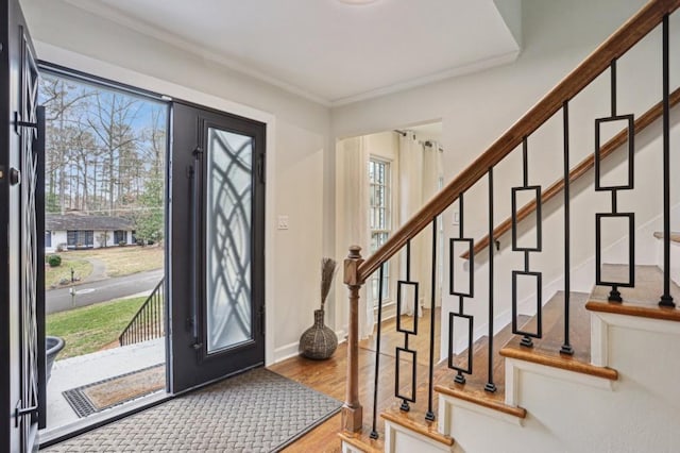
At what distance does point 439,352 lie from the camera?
3.37 metres

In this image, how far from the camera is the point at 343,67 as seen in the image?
278 centimetres

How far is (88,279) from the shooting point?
316cm

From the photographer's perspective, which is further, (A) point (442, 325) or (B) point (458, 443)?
(A) point (442, 325)

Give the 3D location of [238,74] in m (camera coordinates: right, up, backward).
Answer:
(-0.81, 1.22, -2.82)

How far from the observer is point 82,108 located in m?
2.71

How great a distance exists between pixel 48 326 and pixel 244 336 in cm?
168

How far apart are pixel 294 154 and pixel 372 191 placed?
1.55 meters

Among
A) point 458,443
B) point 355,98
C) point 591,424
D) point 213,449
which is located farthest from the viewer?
point 355,98

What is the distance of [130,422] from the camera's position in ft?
7.20

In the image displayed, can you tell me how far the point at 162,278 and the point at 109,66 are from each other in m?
2.15

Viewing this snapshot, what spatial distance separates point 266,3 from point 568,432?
2.40 metres

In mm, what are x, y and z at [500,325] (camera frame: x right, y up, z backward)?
(1128, -696, -2465)

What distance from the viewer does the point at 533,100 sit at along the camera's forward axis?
97.9 inches

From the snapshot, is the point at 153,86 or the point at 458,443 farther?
the point at 153,86

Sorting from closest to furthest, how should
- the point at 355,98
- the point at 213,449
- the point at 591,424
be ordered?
the point at 591,424 < the point at 213,449 < the point at 355,98

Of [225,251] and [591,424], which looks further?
[225,251]

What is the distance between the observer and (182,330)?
8.21ft

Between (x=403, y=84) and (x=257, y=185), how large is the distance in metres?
1.53

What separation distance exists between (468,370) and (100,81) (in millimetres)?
2535

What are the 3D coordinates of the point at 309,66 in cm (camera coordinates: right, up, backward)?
(-24, 126, -277)

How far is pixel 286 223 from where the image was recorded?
3232 mm

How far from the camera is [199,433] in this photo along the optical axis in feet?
6.79
